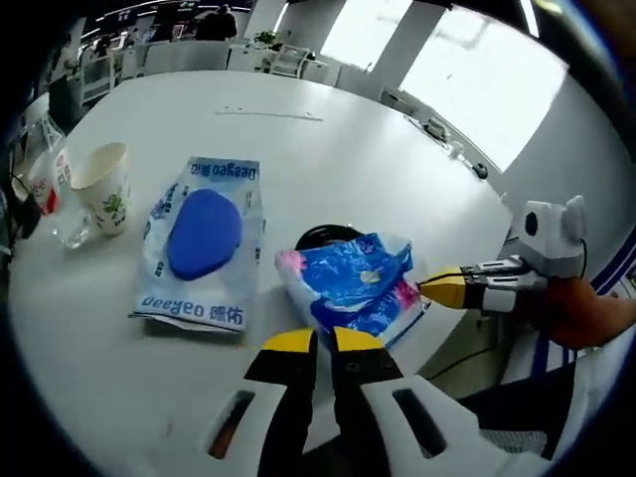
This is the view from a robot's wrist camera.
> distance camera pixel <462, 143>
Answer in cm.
Its depth is about 180.3 cm.
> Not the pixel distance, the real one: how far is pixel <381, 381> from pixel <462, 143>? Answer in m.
They're about 2.561 m apart.
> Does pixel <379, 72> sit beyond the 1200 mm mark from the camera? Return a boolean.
True
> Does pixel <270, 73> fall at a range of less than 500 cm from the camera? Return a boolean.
True
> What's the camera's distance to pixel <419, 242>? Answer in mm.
Pixel <419, 242> sits about 329 mm away.
